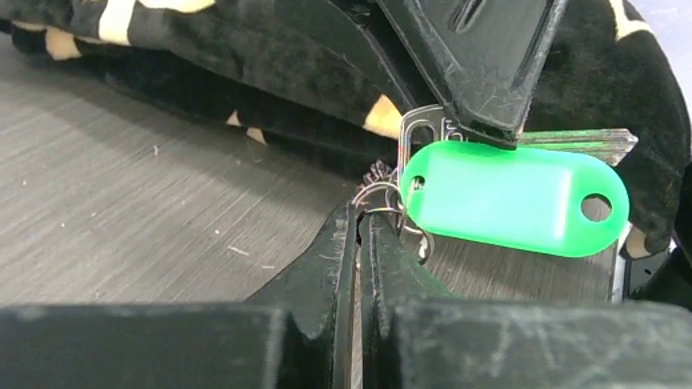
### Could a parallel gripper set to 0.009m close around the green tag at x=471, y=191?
No

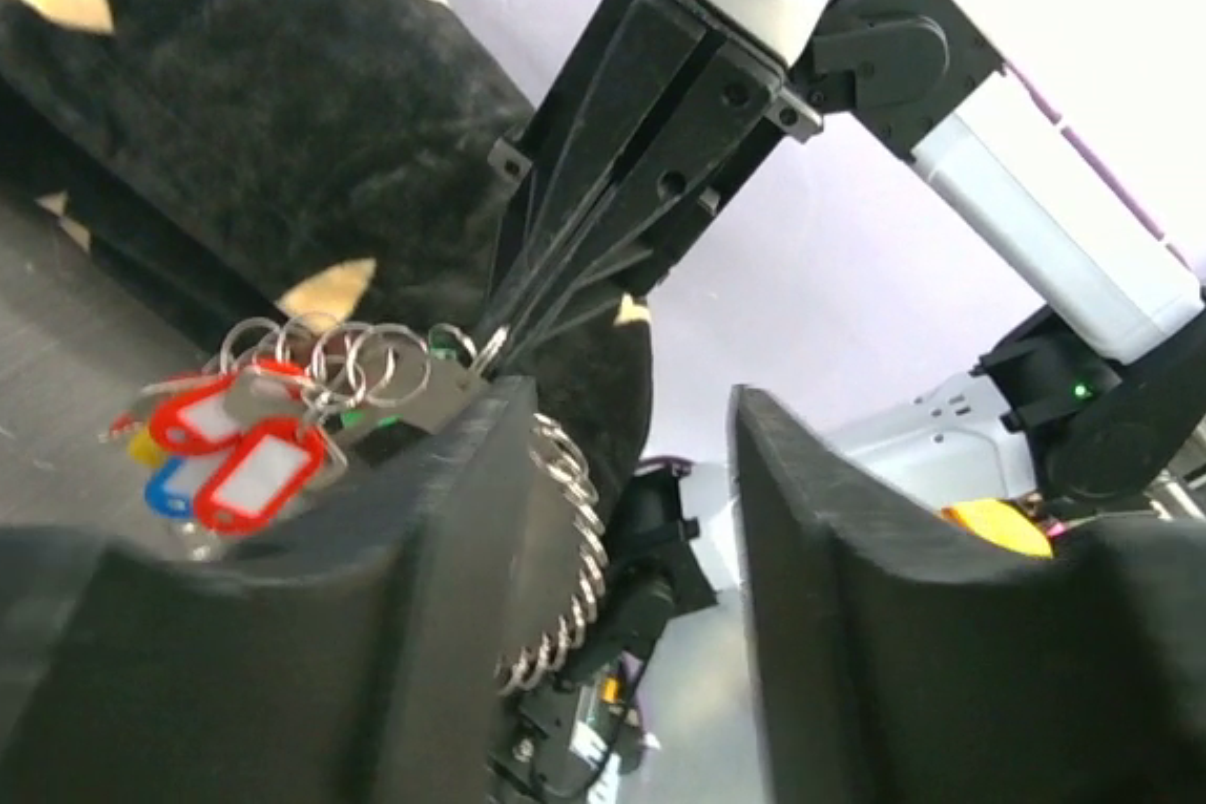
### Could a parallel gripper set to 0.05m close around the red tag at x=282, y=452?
Yes

